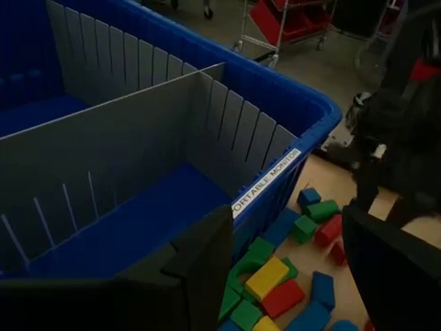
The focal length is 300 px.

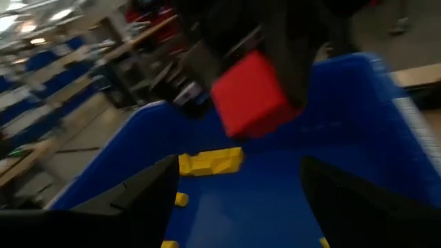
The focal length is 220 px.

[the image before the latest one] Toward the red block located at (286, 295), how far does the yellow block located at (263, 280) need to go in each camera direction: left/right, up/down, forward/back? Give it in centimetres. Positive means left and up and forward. [-3.0, -2.2, 0.5]
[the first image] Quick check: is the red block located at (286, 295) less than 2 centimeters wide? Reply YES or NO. NO
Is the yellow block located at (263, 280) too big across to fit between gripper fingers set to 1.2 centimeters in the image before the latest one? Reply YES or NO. YES
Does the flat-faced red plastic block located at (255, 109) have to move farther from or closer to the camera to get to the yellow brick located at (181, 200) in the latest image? farther
